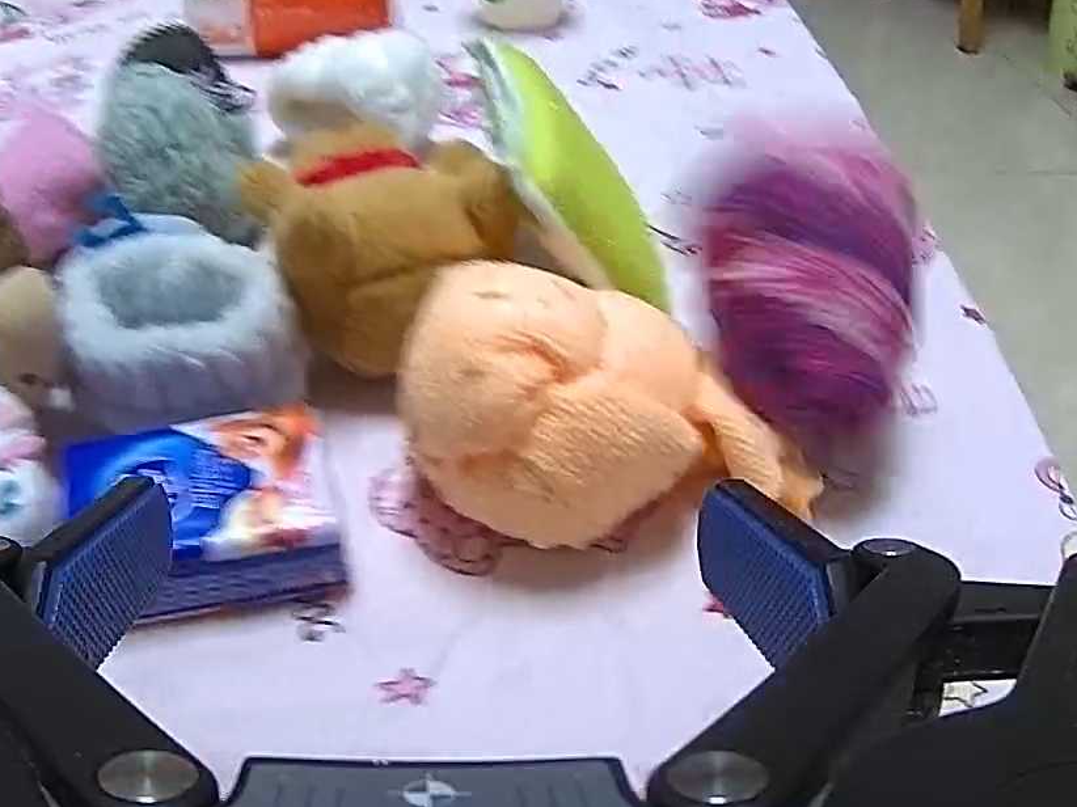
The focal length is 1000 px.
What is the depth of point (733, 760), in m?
0.060
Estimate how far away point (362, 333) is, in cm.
30.2
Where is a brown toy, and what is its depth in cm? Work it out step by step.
Pixel: (364, 218)
Edges: (285, 284), (508, 183)
Apparent size = √((508 - 285)² + (284 - 183)²) = 245 px
Physical size ≈ 7.5 cm
Depth = focal length × physical size / apparent size = 1000 × 7.5 / 245 = 30.6 cm
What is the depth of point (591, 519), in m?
0.247
